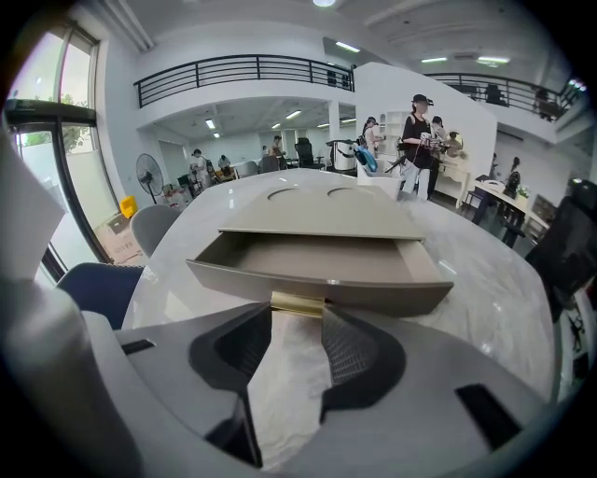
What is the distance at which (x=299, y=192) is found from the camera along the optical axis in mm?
249

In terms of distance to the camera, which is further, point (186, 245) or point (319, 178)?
point (319, 178)

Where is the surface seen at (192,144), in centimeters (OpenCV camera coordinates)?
(-452.1, -383.9, 440.9)

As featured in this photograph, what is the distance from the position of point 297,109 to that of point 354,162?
9.499ft

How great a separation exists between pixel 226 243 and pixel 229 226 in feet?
0.077

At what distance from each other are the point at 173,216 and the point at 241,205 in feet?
1.270

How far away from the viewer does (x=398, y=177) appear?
0.276 m

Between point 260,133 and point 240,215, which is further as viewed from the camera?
point 260,133

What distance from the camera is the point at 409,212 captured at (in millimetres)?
253

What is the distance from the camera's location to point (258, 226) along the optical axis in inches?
6.07

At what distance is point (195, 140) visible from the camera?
4.379 metres

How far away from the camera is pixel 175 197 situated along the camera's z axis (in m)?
2.552

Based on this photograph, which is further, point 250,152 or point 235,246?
point 250,152

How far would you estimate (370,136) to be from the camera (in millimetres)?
2520

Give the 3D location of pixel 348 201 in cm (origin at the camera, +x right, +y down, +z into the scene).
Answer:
(7.2, -5.0, 19.6)

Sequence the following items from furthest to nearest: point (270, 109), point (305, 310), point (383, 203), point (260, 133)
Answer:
point (260, 133) > point (270, 109) > point (383, 203) > point (305, 310)

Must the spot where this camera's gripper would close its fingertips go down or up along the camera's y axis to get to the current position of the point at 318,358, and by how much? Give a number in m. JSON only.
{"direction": "down", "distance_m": 0.056}

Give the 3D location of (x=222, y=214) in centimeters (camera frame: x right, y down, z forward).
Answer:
(-20.7, -5.6, 34.4)

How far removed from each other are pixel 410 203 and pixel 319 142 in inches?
287.69

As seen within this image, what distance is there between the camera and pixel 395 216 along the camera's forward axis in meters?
0.149

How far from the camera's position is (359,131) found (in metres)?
3.490

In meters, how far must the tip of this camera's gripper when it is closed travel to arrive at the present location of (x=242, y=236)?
0.133

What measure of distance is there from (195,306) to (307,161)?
364.0 cm

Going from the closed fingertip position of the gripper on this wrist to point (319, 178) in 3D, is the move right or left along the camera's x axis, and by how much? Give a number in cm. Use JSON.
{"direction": "right", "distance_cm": 9.2}

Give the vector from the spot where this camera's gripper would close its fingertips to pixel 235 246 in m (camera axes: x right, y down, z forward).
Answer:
(-0.083, -0.036, 0.078)

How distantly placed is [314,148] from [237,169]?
502.3 cm

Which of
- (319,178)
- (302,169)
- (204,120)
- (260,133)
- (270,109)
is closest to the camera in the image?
(319,178)
